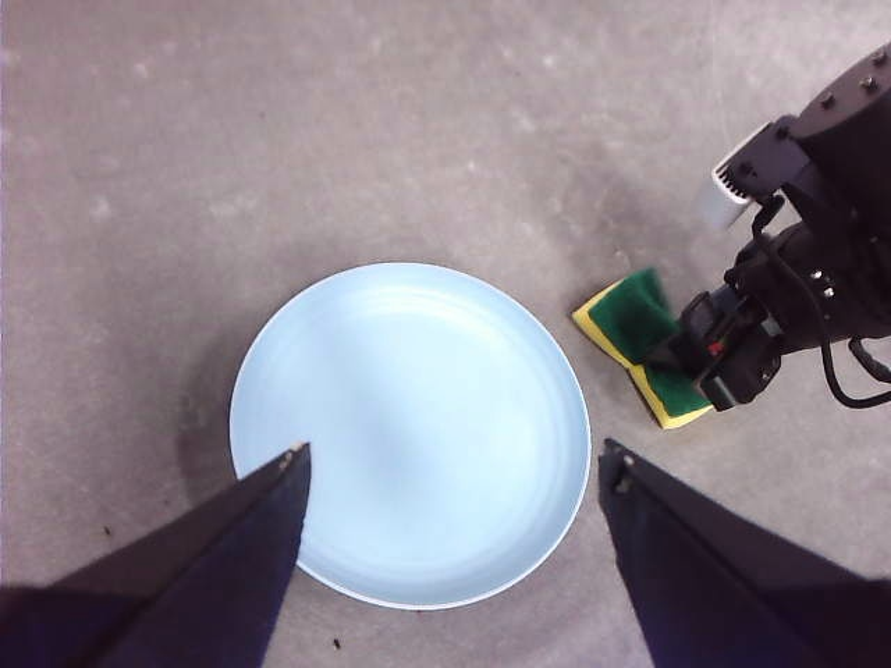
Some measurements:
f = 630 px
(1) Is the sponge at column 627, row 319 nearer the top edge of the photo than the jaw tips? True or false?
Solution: True.
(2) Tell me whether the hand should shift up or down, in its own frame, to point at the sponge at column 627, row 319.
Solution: Move down.
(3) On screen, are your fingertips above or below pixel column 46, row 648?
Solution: In the frame, the fingertips are above pixel column 46, row 648.
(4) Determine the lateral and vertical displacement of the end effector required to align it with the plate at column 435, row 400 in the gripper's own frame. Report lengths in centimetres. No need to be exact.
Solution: You'd move 1 centimetre left and 10 centimetres down.
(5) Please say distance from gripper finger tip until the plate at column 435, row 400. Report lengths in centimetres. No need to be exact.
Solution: It's 26 centimetres.
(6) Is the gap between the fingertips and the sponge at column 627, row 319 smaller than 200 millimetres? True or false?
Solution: False.
